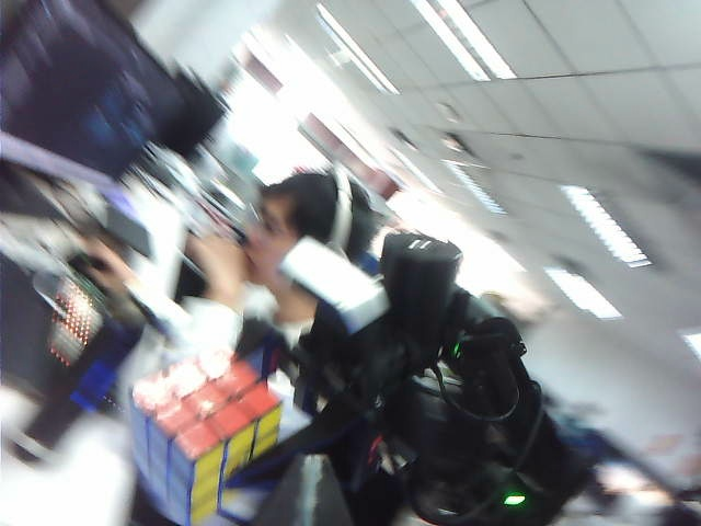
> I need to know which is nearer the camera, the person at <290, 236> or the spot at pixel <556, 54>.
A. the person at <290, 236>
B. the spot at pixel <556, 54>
A.
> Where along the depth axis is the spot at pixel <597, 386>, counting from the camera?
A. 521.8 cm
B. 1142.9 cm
A.
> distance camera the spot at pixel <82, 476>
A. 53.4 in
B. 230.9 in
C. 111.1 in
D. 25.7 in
D.
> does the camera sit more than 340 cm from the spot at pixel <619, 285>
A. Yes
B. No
A.
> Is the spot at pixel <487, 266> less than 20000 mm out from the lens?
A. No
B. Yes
B.
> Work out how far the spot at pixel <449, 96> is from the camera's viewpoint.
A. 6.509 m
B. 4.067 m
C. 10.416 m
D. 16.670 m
B.
